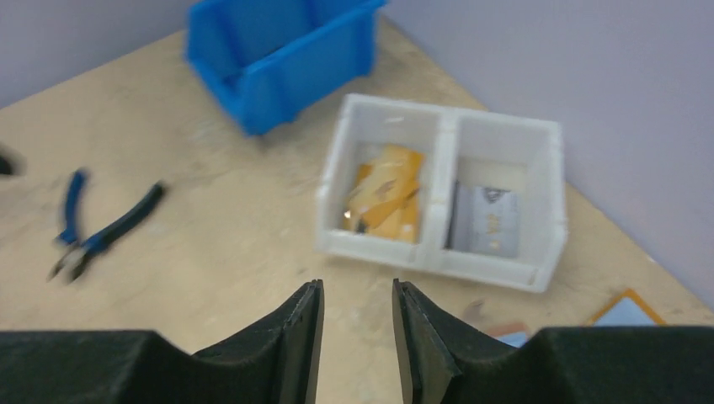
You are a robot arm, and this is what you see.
In the real scene, the point at x=540, y=275 and the grey card seen at x=488, y=219 are separated by 9.4 cm, point to point.
The grey card seen at x=488, y=219 has a depth from the camera of 43.3 cm.
From the lens, the point at x=540, y=275 is about 36.1 cm away.
The point at x=632, y=273 sits 40.4 cm from the camera.
